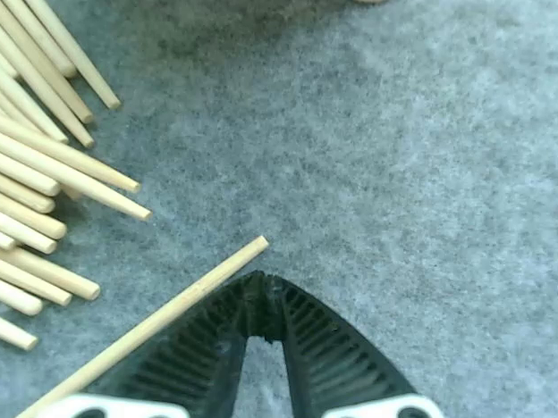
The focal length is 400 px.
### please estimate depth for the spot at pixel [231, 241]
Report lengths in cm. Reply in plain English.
The distance from the camera to the spot at pixel [231, 241] is 14.2 cm.

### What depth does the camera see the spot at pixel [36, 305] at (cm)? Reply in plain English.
The spot at pixel [36, 305] has a depth from the camera of 13.2 cm.

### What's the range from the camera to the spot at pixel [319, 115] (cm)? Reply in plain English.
Seen from the camera, the spot at pixel [319, 115] lies at a depth of 15.0 cm.

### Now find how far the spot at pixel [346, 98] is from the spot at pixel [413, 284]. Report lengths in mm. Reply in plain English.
A string stretched from the spot at pixel [413, 284] to the spot at pixel [346, 98] would measure 72 mm.

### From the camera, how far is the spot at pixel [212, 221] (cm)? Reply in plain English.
In this image, the depth of the spot at pixel [212, 221] is roughly 14.3 cm.

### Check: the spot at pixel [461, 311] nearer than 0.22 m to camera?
Yes.

